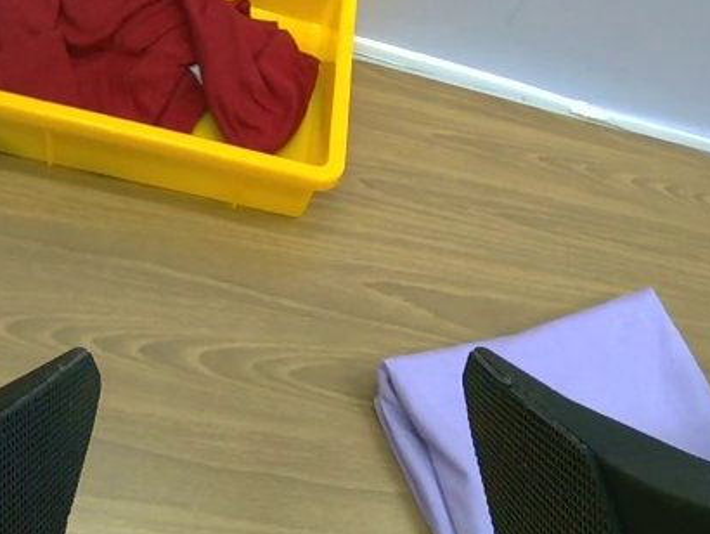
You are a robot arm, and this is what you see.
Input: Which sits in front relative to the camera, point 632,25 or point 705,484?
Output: Point 705,484.
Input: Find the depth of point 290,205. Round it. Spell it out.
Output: Forty-seven centimetres.
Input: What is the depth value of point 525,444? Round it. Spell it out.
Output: Eleven centimetres.
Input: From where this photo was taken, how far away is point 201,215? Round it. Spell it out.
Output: Forty-six centimetres.
